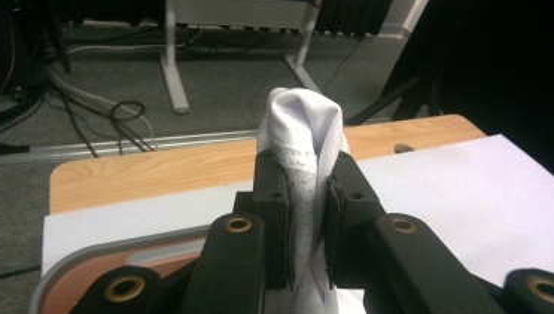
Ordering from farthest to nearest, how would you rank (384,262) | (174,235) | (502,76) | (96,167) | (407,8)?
(407,8), (502,76), (96,167), (174,235), (384,262)

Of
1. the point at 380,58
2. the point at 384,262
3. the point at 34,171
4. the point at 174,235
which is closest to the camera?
the point at 384,262

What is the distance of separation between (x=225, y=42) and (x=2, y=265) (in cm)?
160.2

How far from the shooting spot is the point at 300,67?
1.940m

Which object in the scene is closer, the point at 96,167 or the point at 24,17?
the point at 96,167

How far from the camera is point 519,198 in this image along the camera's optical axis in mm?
532

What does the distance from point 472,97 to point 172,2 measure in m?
1.353

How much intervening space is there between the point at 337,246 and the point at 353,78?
2.117 metres

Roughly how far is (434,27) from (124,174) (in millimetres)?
1467

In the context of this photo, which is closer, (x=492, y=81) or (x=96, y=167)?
(x=96, y=167)

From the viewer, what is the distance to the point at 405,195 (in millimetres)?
478

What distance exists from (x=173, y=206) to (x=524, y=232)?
499 millimetres

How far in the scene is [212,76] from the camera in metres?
1.733

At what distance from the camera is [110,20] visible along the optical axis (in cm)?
186.0

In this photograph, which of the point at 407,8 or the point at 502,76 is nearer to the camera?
the point at 502,76

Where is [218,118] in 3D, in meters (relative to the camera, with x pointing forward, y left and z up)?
(1.500, 0.273, 0.179)

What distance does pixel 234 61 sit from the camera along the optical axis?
6.205ft

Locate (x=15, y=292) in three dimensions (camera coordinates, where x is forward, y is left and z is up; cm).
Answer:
(84.7, 70.8, -36.7)

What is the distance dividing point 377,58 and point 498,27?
46.10 inches

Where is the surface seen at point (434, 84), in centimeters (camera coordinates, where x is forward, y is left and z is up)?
(156.7, -75.4, 35.0)

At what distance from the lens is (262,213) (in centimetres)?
7.7

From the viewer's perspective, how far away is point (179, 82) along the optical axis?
157.9 centimetres

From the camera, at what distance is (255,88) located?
1739 millimetres
